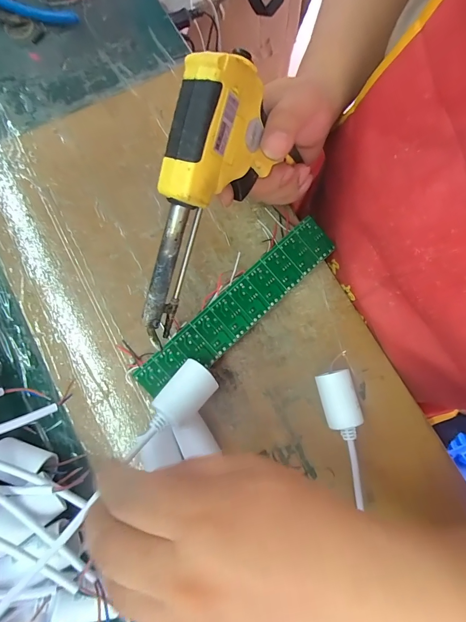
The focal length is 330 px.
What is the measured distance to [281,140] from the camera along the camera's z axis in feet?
0.716

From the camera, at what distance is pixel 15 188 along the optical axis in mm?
306

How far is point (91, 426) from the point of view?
27.2 centimetres

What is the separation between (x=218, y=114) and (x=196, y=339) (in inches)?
6.39

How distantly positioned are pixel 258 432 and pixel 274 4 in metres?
0.904

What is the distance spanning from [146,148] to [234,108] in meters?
0.162

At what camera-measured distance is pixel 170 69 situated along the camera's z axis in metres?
0.346

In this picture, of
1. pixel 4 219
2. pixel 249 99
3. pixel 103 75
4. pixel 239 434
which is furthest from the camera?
pixel 103 75

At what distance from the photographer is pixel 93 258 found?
0.969 feet

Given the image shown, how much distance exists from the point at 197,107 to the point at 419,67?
0.145 metres

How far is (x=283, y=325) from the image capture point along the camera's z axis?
29.5 cm

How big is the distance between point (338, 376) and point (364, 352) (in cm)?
4.6

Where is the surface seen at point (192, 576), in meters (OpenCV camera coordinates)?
(-0.017, 0.108, 0.134)

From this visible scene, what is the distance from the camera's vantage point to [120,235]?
30.4cm

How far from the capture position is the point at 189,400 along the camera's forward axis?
23.6cm

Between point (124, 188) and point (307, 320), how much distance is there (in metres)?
0.213

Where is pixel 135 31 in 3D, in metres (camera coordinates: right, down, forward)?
(-0.105, -0.301, 0.353)

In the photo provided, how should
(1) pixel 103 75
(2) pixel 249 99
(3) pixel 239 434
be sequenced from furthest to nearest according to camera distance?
(1) pixel 103 75 > (3) pixel 239 434 > (2) pixel 249 99

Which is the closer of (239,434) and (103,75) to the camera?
(239,434)

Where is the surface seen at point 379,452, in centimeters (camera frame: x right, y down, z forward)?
(12.2, 11.9, 27.5)

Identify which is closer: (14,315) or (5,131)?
(14,315)

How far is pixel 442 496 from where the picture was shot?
25.4 centimetres

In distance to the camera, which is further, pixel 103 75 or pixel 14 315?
pixel 103 75
